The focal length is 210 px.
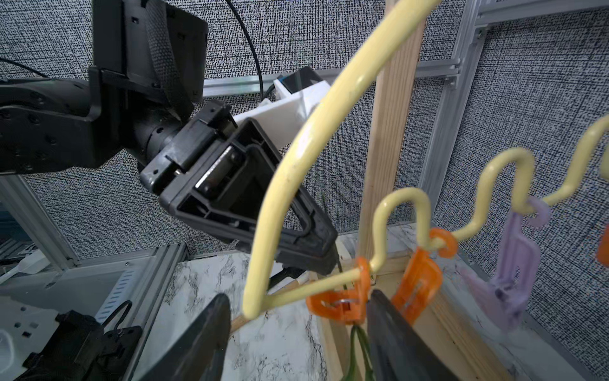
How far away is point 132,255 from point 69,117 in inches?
23.68

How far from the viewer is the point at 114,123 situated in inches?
6.31

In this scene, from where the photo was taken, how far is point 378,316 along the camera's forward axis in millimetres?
85

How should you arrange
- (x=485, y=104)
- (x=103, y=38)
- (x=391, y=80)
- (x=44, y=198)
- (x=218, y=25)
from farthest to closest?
(x=44, y=198) > (x=485, y=104) > (x=218, y=25) > (x=391, y=80) > (x=103, y=38)

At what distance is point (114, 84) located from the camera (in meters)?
0.148

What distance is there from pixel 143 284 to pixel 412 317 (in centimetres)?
60.5

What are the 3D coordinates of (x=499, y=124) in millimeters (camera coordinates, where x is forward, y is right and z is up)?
(437, 416, 117)

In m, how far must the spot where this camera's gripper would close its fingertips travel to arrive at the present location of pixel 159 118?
0.157

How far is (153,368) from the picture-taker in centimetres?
6.1

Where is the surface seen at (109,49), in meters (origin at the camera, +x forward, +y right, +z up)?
(0.142, -0.126, 0.085)

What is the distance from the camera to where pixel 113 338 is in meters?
0.399

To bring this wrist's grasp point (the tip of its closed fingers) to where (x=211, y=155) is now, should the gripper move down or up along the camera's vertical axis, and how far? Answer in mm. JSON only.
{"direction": "up", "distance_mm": 67}

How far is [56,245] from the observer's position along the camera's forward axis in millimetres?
558

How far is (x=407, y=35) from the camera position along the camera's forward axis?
0.059 m

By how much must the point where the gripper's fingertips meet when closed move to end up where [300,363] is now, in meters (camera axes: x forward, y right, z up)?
(0.264, 0.005, -0.229)

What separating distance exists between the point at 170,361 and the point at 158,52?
0.158 metres

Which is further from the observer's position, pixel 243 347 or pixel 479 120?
pixel 479 120

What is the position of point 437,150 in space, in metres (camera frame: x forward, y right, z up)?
(0.550, 0.364, 0.086)

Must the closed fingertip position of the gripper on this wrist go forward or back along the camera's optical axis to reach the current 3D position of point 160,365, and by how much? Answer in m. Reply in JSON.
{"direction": "back", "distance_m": 0.034}

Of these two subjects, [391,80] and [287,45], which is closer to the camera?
[391,80]

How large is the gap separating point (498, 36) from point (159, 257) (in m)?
0.911

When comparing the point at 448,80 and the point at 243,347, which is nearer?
the point at 243,347

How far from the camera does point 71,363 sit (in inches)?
10.99

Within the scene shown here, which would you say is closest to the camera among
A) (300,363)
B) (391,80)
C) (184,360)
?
(184,360)

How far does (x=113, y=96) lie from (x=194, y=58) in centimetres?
6.3

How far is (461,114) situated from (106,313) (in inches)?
35.47

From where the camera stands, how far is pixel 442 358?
1.154 ft
